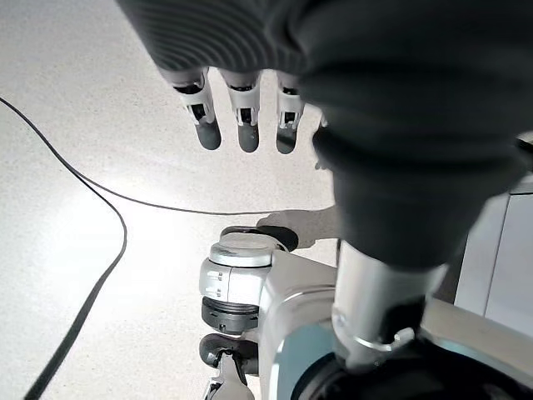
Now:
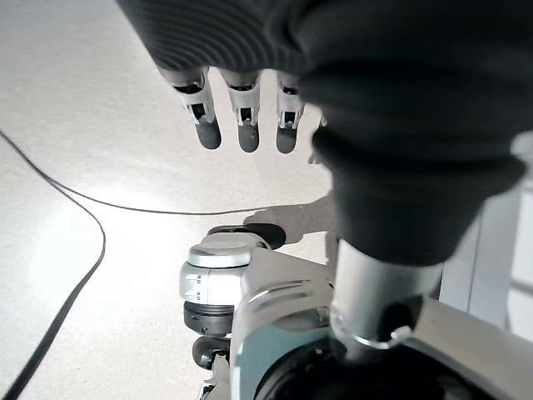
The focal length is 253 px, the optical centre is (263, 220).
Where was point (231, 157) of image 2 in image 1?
[250, 158]
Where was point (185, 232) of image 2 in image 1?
[200, 231]
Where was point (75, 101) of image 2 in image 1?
[103, 96]
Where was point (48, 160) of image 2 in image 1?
[74, 152]
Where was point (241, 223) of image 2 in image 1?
[254, 225]
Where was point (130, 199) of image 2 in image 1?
[149, 194]
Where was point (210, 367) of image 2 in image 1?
[216, 365]
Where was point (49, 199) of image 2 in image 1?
[72, 190]
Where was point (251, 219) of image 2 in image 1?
[265, 221]
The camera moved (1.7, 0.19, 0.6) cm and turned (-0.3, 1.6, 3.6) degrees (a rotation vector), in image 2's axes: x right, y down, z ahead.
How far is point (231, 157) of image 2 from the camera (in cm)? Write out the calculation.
Same point in image 1: (250, 158)
Lens distortion: small
Without the rotation = (250, 158) rotated by (0.3, -1.6, -3.6) degrees = (239, 158)
Shift in x = 239 - 231 = 8 px, too small to triangulate
Depth by eye ≈ 61.9 cm
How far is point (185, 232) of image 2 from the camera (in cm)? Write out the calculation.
Same point in image 1: (200, 231)
Lens distortion: small
Without the rotation = (200, 231) rotated by (0.3, -1.6, -3.6) degrees = (193, 234)
Shift in x = 193 - 185 = 8 px, too small to triangulate
Depth by eye ≈ 61.2 cm
